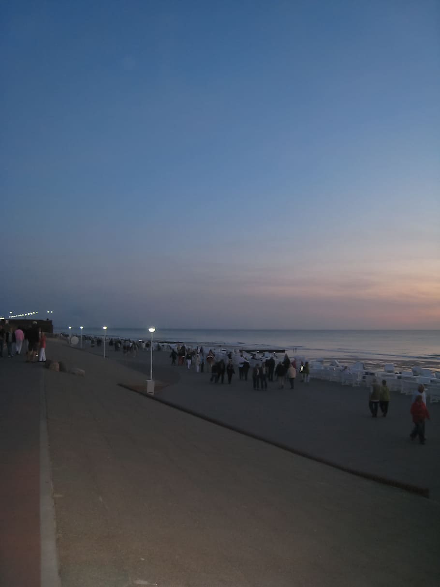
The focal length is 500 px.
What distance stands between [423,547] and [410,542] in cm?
15

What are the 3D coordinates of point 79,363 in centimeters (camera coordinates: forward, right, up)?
(2523, -714, -354)

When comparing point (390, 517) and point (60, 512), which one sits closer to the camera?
point (60, 512)

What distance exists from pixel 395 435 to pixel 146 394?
8.28m

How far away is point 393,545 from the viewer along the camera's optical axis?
5.89 metres

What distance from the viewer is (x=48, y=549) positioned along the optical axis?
12.3ft

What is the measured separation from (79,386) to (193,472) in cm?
806

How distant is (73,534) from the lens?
411 cm

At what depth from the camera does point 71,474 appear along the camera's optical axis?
18.1 ft

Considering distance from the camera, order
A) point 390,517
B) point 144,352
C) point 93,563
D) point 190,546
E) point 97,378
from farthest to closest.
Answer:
point 144,352 → point 97,378 → point 390,517 → point 190,546 → point 93,563

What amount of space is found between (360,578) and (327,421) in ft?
36.3

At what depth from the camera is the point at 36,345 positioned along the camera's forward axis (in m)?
19.0

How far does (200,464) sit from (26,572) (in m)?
4.39

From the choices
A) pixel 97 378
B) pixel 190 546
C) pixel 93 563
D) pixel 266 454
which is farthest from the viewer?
pixel 97 378

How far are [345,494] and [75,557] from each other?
527cm

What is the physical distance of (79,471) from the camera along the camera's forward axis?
571cm

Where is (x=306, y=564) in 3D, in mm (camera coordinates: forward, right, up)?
(4695, 821, -2556)

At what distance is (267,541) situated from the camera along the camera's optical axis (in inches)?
195

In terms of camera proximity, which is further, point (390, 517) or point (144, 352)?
point (144, 352)

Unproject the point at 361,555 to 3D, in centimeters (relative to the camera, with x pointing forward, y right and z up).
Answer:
(531, 151, -280)

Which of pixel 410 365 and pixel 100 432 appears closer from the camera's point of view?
pixel 100 432

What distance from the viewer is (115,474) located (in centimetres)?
594

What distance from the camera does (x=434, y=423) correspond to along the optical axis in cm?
1570
